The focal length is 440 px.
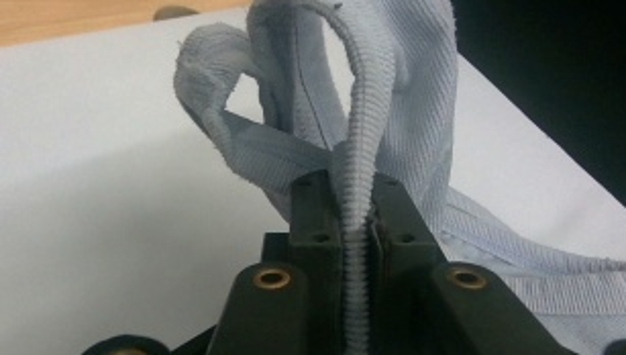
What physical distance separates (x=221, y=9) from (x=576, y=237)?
14.11 inches

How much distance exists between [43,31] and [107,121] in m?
0.113

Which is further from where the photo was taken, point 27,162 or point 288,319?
point 27,162

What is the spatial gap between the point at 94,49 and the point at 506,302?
0.317m

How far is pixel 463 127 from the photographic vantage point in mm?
407

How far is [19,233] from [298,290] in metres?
0.208

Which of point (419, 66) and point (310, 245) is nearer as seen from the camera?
point (310, 245)

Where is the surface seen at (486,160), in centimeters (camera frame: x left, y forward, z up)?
(-15.1, 39.2, 1.5)

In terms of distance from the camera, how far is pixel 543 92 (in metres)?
0.569

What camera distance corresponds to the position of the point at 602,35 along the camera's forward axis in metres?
0.515

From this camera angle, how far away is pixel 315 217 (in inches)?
3.49

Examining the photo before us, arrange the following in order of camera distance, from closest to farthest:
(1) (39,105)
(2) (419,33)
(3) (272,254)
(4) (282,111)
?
(3) (272,254) → (2) (419,33) → (4) (282,111) → (1) (39,105)

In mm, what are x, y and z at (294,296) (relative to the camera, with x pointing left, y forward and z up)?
(3, 68, -19)

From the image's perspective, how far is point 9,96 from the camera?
260 millimetres

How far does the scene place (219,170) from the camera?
284 mm

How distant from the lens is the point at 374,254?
0.086m

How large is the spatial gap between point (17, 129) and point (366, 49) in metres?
0.241

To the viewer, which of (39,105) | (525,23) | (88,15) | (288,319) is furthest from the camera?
(525,23)

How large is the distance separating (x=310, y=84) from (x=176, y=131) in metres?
0.181

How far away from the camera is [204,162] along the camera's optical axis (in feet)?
0.932

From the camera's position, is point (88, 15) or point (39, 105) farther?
point (88, 15)

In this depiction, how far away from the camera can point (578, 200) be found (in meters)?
0.406

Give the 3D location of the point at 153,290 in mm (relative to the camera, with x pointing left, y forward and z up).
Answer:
(83, 225, -59)
